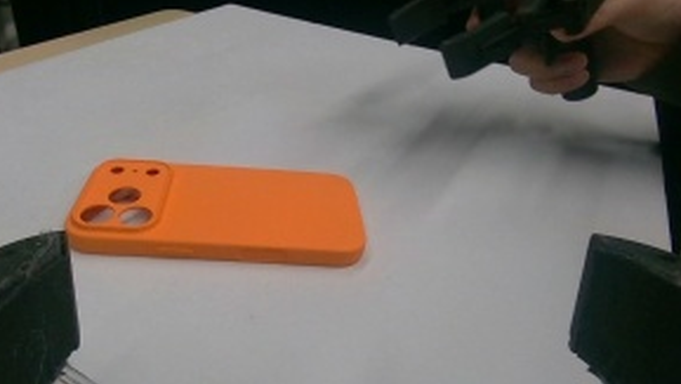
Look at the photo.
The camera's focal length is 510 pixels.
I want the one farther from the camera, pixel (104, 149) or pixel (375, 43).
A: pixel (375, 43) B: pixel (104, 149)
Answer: A
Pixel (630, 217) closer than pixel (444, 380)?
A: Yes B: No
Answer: B
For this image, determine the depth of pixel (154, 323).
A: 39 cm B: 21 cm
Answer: B
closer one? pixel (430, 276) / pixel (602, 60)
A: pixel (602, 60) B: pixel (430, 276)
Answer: B
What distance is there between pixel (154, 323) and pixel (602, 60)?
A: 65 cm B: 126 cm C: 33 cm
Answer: C
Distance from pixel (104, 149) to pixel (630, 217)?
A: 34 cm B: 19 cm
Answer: A
